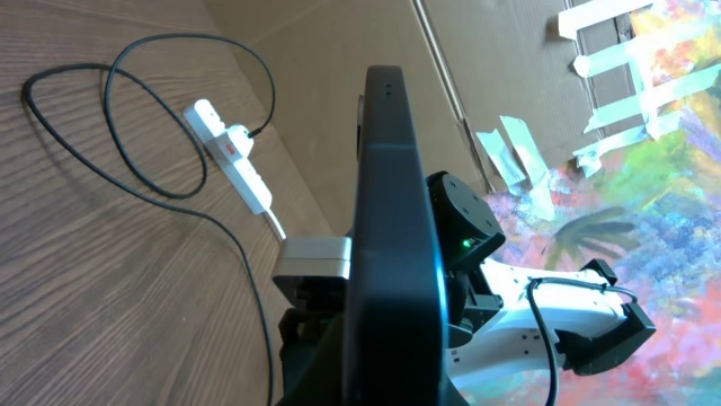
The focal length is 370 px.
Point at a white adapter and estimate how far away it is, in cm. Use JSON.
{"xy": [229, 142], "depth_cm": 56.6}
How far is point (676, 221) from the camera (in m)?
1.004
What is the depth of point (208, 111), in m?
0.584
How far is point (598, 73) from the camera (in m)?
0.867
